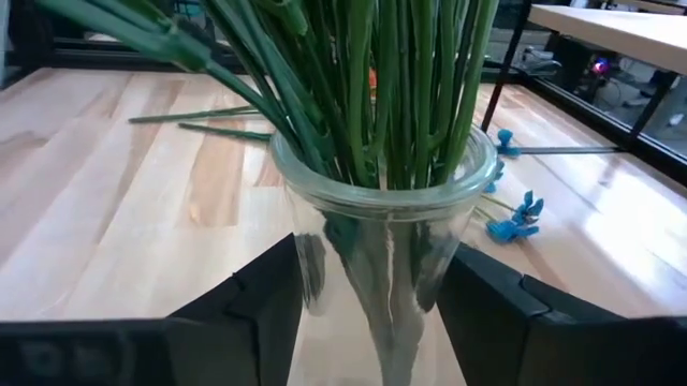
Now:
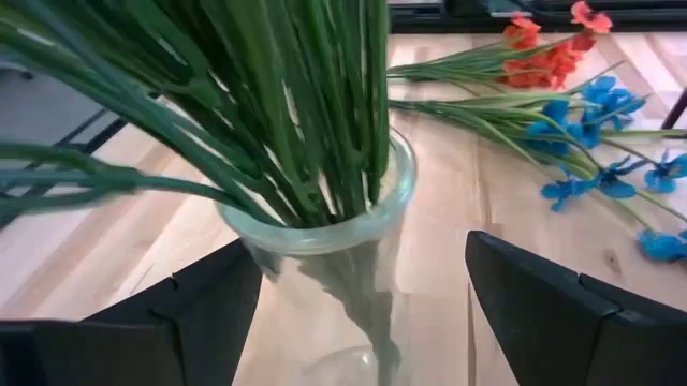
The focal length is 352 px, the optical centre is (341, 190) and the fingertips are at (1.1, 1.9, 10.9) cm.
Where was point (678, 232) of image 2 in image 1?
[509, 217]
